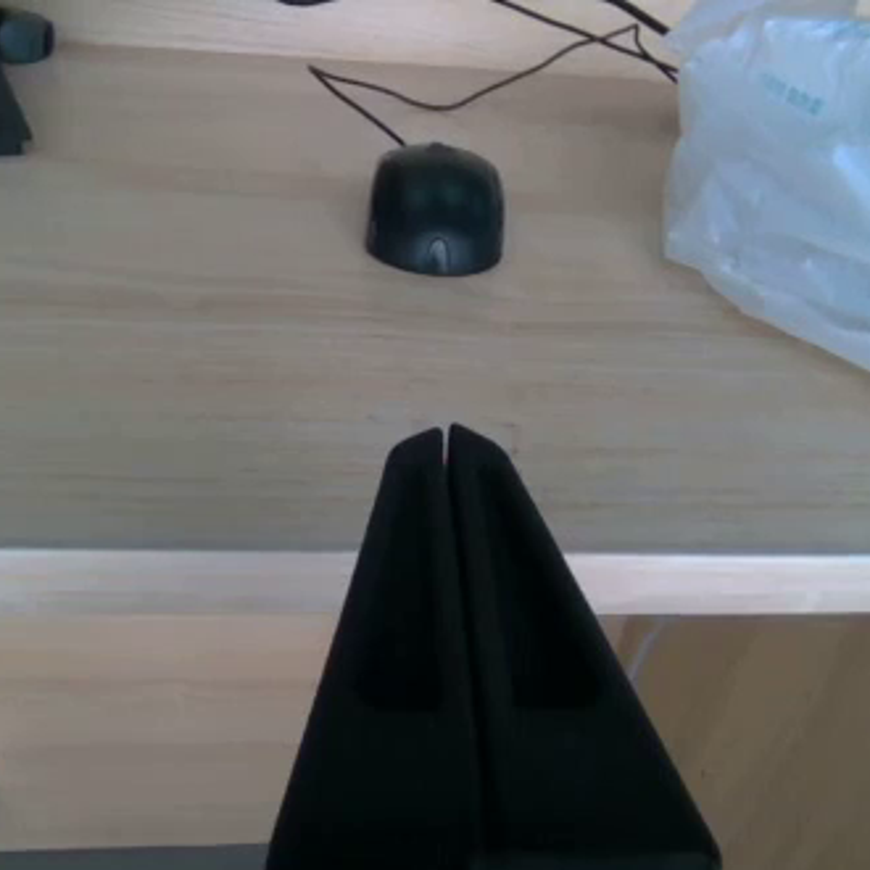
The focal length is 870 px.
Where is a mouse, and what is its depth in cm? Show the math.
Position in the image: (433, 220)
Edges: (373, 209), (502, 209)
Apparent span = 502 - 373 = 129 px
Real span ≈ 4.9 cm
Depth = focal length · real span / apparent span = 870 · 4.9 / 129 = 33.0 cm
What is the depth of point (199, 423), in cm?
22.2
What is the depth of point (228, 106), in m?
0.46
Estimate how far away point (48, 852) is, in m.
1.06
